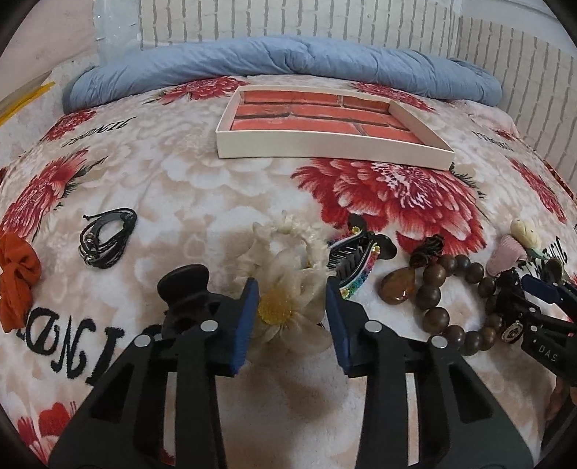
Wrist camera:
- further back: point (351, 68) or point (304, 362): Point (351, 68).
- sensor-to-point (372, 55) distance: 24 in.
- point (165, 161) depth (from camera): 9 in.
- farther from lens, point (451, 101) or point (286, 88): Point (451, 101).
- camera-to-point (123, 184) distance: 8 in.
